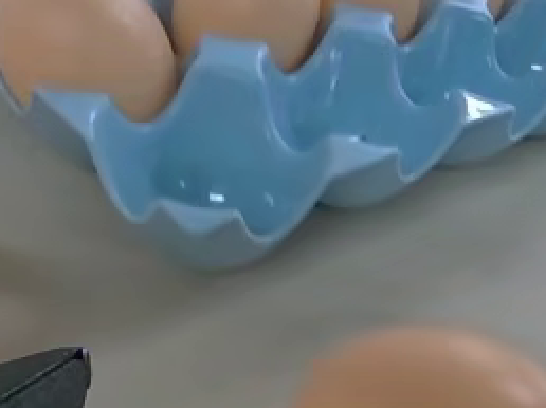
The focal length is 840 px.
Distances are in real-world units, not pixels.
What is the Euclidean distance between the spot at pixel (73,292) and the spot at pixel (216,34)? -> 7.7 centimeters
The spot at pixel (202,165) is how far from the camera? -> 19.9 centimeters
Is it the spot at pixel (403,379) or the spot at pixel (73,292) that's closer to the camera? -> the spot at pixel (403,379)
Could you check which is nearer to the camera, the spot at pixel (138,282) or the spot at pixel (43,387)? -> the spot at pixel (43,387)
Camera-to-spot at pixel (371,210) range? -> 23.5 centimeters
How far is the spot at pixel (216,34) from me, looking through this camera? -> 22.1 centimeters
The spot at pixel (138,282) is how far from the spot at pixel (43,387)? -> 10.8 centimeters
